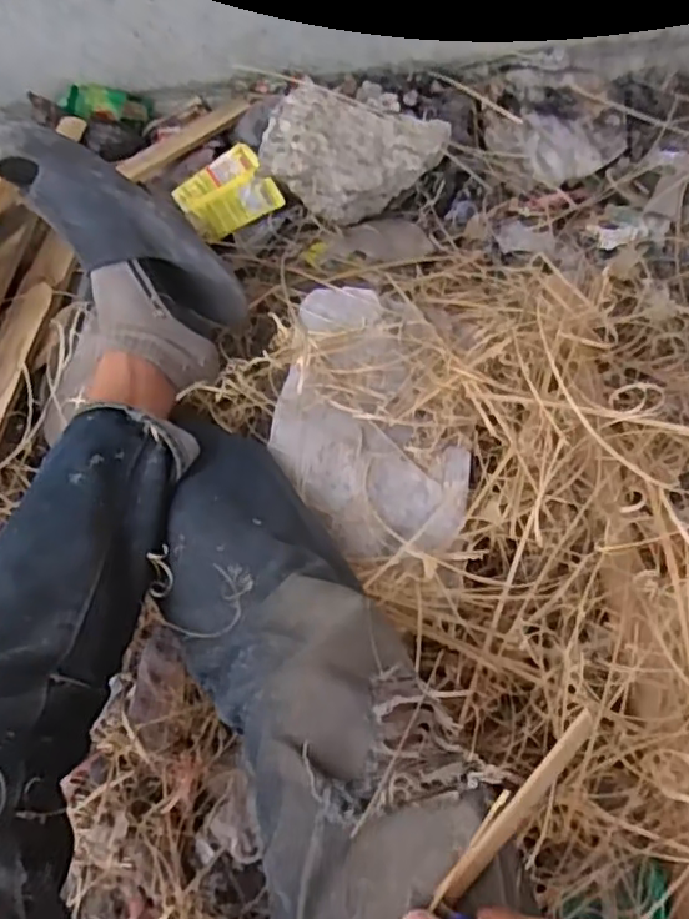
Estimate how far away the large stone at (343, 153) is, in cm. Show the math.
Edges: (271, 115), (439, 162)
Real size ≈ 23.3 cm
Size in pixels = √((439 − 271)² + (162 − 115)²) = 174 px
Focal length ≈ 770 px
Distance from the camera = focal length × real size ÷ size in pixels = 770 × 23.3 ÷ 174 = 103.1 cm
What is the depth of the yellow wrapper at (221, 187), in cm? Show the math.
Edges: (194, 229), (271, 177)
Real size ≈ 12.4 cm
Size in pixels = √((271 − 194)² + (229 − 177)²) = 93 px
Distance from the camera = focal length × real size ÷ size in pixels = 770 × 12.4 ÷ 93 = 102.7 cm
